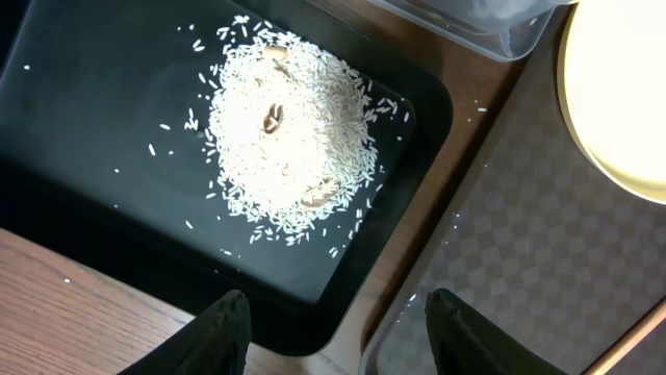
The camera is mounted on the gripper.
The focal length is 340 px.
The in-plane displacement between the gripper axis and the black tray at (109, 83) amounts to 144 millimeters to the left and 38 millimeters up.
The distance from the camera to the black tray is 214 millimeters.
